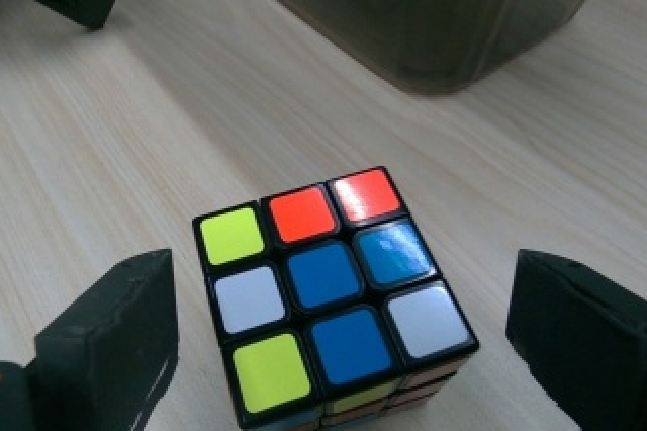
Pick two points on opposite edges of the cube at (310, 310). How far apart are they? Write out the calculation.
Physical size: about 5.4 cm
Endpoints: (216, 339), (439, 272)
Size in the image = sqrt((439 - 216)^2 + (339 - 272)^2) = 233 px
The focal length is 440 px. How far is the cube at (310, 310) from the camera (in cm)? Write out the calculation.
Depth = focal length * physical size / size in the image = 440 * 5.4 / 233 = 10.2 cm
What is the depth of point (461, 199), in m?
0.184
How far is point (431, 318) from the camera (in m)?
0.099
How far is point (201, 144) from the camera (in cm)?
20.6
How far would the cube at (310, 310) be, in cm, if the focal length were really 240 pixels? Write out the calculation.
Depth = focal length * physical size / size in the image = 240 * 5.4 / 233 = 5.6 cm
